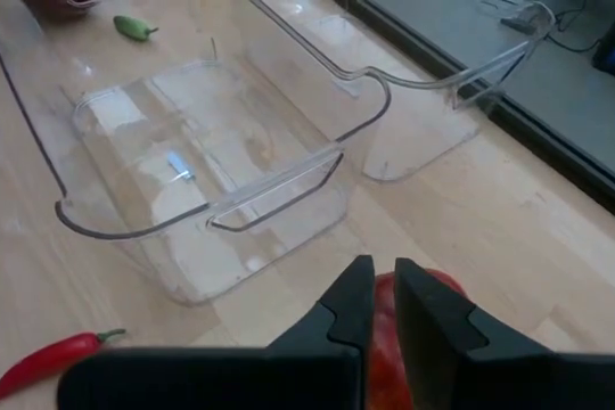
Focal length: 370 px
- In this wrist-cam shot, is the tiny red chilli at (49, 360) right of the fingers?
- no
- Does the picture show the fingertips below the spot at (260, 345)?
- No.
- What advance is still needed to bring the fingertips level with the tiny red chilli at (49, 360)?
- 2.4 in in the pointing direction.
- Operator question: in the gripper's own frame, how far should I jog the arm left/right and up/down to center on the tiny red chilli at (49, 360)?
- It's 6.9 in to the left and 3.6 in down in the gripper's frame.
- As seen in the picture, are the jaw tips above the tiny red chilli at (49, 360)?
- Yes.
